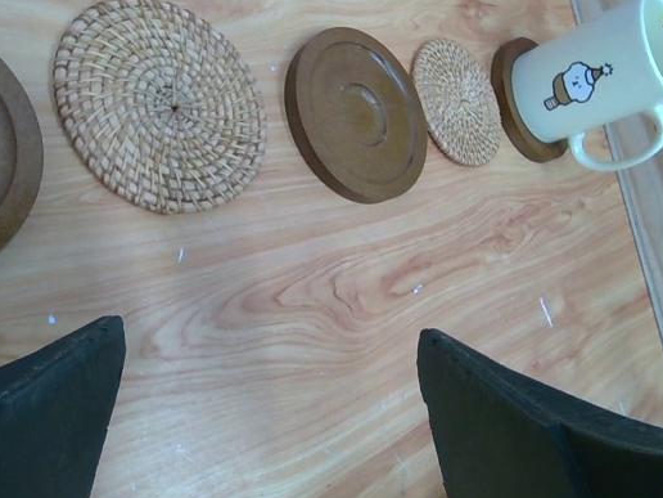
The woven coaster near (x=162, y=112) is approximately 10.7 cm in width.
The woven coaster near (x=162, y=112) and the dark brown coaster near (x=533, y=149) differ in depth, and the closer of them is the woven coaster.
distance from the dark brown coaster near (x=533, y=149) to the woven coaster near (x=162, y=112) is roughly 33.2 cm
